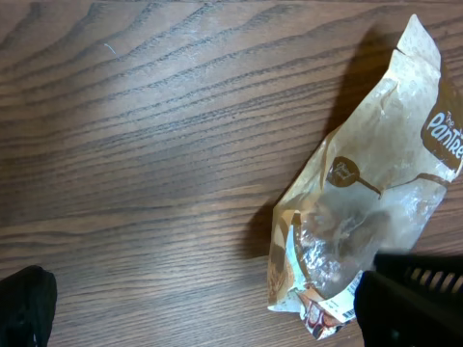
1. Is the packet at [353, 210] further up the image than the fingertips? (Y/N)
Y.
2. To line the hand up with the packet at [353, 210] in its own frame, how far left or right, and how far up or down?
Right 10.9 cm / down 5.0 cm.
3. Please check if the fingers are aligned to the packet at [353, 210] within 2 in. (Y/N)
N
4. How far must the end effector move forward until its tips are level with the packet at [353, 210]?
11.9 cm.
